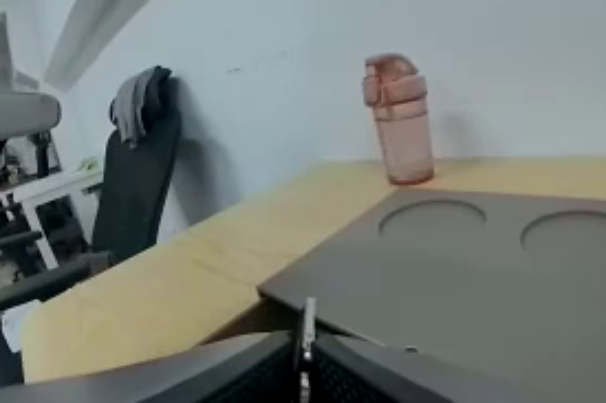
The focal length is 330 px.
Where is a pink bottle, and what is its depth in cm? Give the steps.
Position in the image: (397, 124)
Opposite edges: (373, 122), (428, 117)
Span in pixels = sqrt((428 - 373)**2 + (122 - 117)**2) = 55 px
Physical span ~ 7.8 cm
Distance = focal length * physical span / span in pixels = 330 * 7.8 / 55 = 46.8 cm
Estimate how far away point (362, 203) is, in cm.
46.3
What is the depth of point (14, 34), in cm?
207.1
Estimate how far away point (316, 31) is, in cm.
64.5
